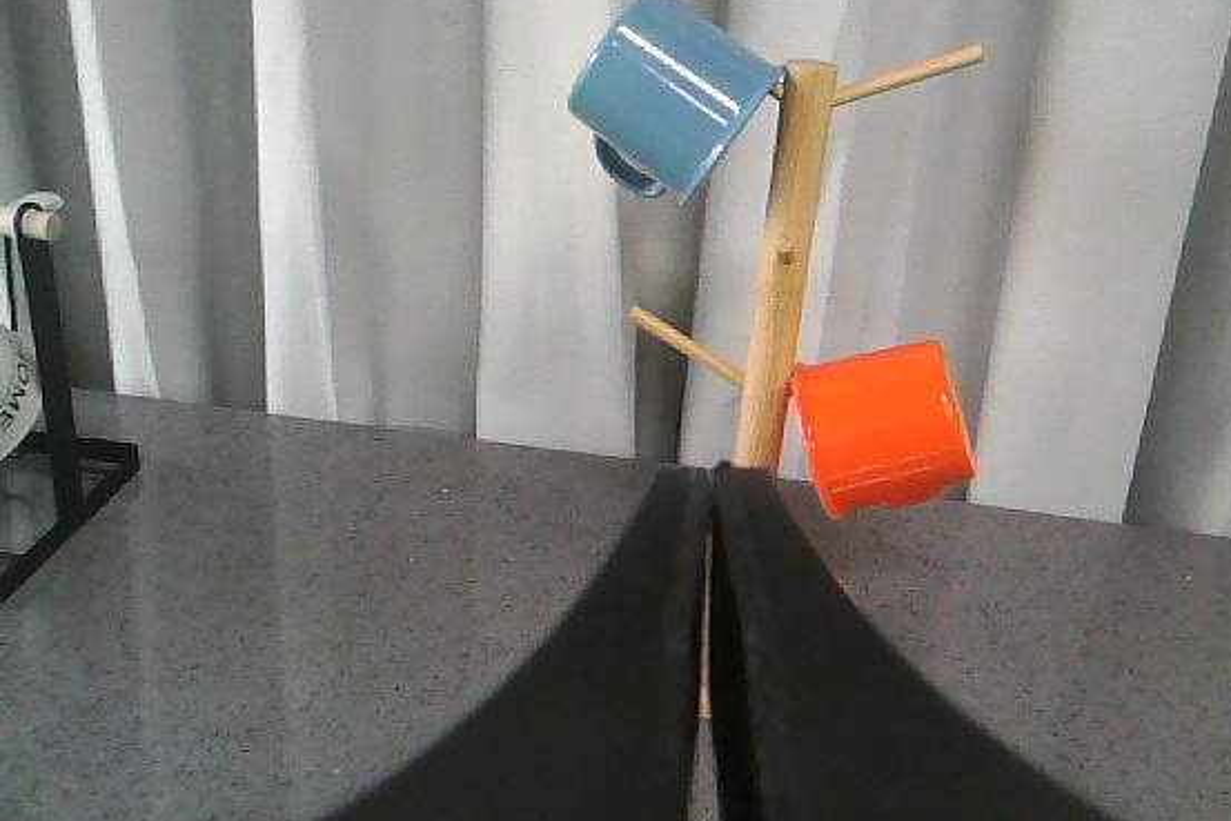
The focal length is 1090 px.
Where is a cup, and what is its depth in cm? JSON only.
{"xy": [671, 87], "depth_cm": 44.1}
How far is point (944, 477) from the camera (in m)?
0.49
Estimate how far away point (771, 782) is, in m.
0.06
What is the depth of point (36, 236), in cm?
51.5
